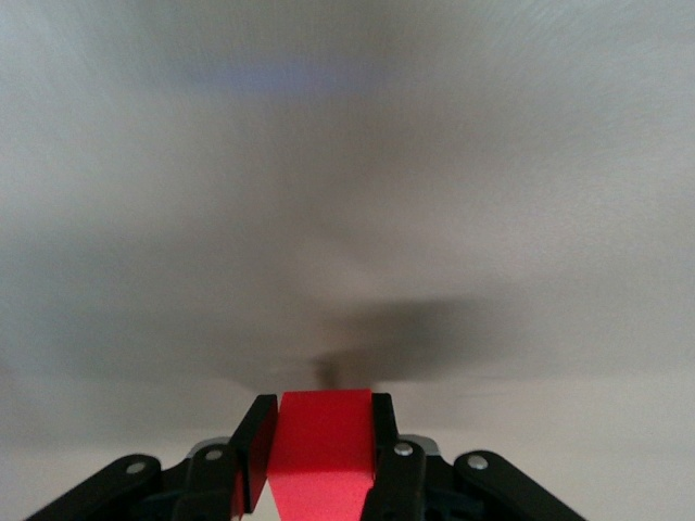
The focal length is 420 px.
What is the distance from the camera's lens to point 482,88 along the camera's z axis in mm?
115

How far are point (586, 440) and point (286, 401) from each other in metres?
0.141

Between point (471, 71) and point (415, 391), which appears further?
point (415, 391)

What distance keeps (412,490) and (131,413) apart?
6.70 inches

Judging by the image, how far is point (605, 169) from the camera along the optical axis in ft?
0.409

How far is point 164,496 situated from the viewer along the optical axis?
10.5 cm

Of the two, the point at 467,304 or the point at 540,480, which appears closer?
the point at 467,304

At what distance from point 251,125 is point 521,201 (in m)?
0.087

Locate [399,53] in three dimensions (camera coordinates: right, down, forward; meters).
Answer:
(0.013, -0.056, 0.112)

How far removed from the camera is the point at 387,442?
0.122 metres

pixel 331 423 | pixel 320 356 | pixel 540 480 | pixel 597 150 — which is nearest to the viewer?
pixel 597 150

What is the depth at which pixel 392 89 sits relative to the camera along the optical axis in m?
0.117

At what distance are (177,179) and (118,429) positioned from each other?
152 millimetres

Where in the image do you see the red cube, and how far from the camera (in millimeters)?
(325, 443), 137 millimeters

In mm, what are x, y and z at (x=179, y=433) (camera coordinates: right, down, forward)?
(-87, 88, 214)

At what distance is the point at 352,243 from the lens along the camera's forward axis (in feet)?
0.477

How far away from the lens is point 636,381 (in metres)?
0.169

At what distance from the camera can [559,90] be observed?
11.4 cm
